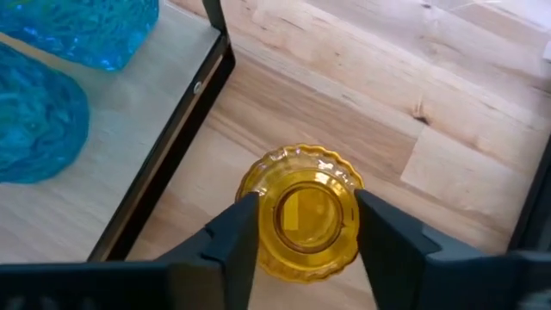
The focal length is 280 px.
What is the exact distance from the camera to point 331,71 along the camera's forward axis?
0.207 metres

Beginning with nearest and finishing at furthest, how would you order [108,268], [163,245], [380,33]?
[108,268], [163,245], [380,33]

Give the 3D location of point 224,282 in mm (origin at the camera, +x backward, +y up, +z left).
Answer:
(-61, -28, 12)

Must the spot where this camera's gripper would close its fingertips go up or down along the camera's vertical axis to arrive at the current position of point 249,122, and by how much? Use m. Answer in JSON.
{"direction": "up", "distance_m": 0.042}

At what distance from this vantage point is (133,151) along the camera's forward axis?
15.3 centimetres

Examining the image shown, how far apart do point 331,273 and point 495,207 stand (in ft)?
0.550

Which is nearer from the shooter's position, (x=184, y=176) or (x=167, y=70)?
(x=167, y=70)

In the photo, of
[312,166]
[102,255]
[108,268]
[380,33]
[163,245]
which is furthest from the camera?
[380,33]

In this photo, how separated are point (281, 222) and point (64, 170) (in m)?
0.130

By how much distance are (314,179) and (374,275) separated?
3.5cm

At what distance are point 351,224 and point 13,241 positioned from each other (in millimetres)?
173

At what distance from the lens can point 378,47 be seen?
0.210 metres

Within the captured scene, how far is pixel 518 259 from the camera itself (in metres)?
0.039

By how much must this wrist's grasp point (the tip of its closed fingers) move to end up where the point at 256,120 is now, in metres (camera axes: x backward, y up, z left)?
(-0.093, 0.044, 0.028)

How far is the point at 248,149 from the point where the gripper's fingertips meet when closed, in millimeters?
99

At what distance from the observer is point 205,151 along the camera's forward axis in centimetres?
19.8

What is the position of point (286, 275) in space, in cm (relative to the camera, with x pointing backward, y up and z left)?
(-10.0, -4.3, -0.2)

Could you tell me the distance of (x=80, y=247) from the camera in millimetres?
147

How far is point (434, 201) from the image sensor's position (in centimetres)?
19.9

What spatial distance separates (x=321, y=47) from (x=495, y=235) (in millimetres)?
183

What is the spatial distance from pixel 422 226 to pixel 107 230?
0.152 metres

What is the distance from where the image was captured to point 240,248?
0.073 meters

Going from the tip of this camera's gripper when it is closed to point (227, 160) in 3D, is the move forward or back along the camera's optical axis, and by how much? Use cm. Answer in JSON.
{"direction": "forward", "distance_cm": 8.9}

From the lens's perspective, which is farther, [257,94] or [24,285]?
[257,94]

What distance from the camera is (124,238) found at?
0.574 ft

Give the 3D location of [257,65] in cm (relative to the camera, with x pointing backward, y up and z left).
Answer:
(-20.6, 6.6, 1.7)

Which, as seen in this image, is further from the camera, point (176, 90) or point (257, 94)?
point (257, 94)
